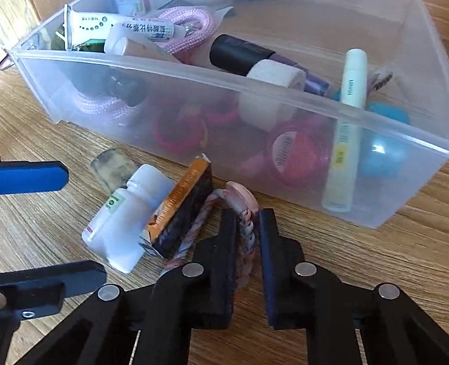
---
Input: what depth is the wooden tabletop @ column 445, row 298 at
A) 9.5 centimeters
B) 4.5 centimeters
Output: A
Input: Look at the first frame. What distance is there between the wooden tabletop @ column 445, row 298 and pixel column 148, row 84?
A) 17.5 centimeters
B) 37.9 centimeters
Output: A
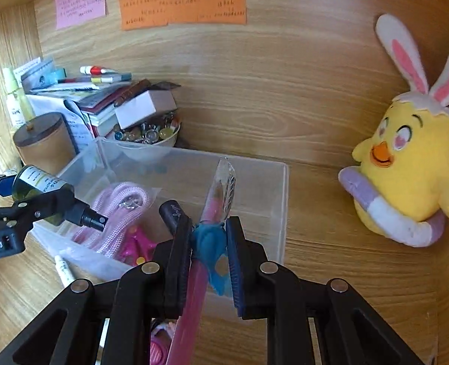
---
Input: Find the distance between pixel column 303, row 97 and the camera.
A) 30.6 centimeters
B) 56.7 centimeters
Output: A
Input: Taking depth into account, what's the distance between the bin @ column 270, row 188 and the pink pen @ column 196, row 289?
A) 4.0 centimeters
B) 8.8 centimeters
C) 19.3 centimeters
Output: C
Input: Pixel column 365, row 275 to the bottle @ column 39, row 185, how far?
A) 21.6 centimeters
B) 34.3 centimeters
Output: B
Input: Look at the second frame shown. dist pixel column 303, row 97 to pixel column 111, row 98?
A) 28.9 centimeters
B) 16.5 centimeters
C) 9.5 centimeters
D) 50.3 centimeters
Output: A
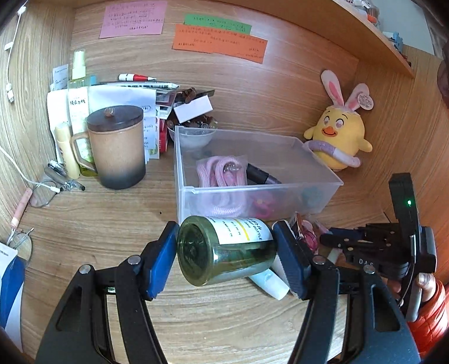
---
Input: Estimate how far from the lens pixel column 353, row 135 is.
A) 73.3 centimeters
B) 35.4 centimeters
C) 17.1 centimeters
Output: B
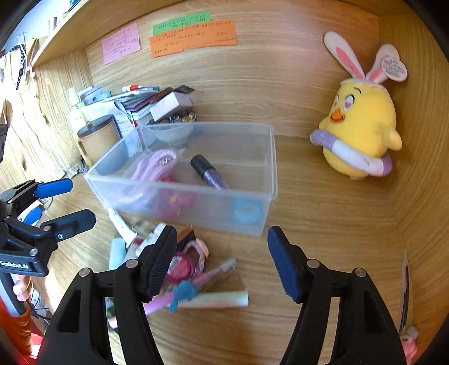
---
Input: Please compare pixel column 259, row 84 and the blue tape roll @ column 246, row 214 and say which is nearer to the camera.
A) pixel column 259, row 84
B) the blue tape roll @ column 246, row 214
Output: B
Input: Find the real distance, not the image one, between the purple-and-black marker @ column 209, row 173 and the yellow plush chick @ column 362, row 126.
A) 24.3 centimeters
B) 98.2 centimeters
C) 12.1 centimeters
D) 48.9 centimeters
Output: A
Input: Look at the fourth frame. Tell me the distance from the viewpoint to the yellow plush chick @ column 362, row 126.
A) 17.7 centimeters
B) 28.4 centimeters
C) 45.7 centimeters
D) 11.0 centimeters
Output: A
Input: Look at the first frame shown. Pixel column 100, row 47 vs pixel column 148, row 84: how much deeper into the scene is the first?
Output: 2.2 centimeters.
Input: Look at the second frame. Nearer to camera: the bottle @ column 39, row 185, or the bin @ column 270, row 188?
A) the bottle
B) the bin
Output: A
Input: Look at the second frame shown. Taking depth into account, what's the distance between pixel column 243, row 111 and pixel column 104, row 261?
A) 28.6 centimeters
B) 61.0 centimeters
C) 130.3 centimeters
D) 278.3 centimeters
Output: A
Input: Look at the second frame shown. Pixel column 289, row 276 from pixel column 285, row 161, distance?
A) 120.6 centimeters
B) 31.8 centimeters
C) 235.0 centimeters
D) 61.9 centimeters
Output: B
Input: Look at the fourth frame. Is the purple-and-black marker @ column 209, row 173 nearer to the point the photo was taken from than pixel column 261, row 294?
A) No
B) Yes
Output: A
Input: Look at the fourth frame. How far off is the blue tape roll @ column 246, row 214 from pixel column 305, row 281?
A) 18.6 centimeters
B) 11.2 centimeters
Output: B
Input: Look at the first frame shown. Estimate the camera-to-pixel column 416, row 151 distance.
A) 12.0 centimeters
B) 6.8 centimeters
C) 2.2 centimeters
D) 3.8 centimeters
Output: B
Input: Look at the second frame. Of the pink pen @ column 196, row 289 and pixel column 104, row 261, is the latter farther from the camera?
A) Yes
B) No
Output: A
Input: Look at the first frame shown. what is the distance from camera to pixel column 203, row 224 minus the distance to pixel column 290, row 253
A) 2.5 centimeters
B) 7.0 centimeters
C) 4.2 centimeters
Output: C
